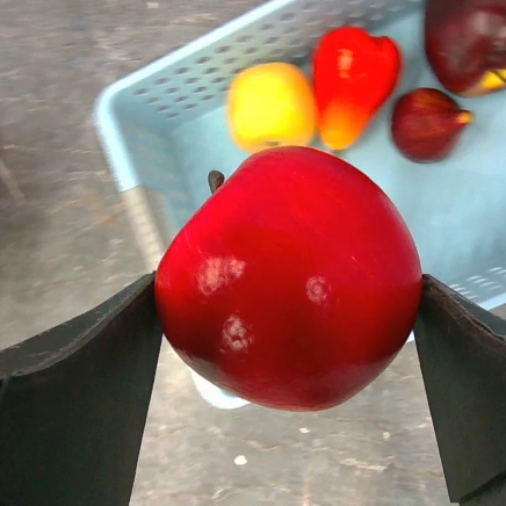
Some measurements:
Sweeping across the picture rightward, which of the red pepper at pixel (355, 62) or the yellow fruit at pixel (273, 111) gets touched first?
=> the yellow fruit
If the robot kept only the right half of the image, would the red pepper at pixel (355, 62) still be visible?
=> yes
